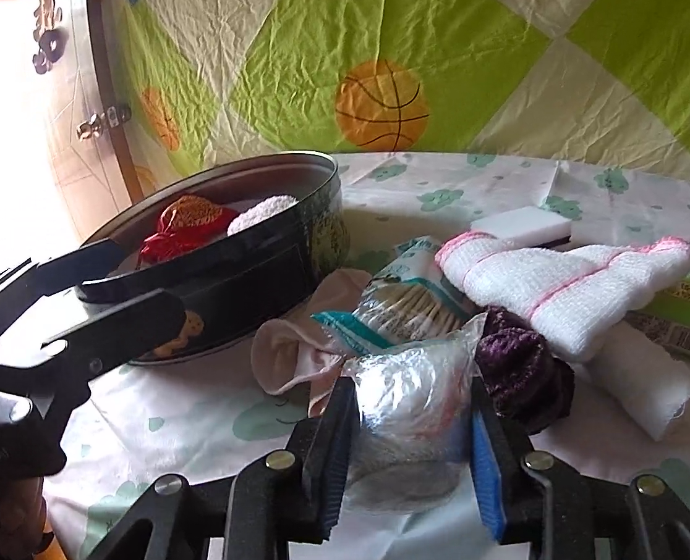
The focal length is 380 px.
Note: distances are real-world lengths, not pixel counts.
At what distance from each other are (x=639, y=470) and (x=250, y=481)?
0.145 m

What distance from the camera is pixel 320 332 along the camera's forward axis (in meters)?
0.193

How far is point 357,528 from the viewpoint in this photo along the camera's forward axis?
122 mm

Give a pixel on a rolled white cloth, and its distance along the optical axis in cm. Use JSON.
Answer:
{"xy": [656, 384], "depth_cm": 10.6}

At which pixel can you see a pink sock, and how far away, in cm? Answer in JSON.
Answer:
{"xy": [291, 359], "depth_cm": 20.2}

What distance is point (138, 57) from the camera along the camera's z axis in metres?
0.680

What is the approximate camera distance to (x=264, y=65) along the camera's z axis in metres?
0.543

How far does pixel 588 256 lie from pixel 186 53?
767 millimetres

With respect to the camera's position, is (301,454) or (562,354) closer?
(301,454)

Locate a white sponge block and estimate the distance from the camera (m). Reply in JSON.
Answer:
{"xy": [526, 226], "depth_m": 0.222}

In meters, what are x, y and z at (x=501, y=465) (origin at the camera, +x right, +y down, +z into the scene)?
(0.032, 0.039, 0.068)

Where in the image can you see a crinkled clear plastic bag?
[415,390]

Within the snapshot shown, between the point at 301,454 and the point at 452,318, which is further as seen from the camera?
the point at 452,318

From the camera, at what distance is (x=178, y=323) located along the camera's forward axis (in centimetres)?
12.4

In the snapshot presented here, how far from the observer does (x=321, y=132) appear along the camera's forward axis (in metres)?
0.575

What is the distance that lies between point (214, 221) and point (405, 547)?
1.176 feet

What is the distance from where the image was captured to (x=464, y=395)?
101 mm

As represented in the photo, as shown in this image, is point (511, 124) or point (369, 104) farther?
point (369, 104)

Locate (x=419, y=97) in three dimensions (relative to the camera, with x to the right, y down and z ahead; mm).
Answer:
(92, -246, 461)

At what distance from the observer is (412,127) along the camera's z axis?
0.499m

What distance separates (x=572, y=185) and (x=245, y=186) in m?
0.374
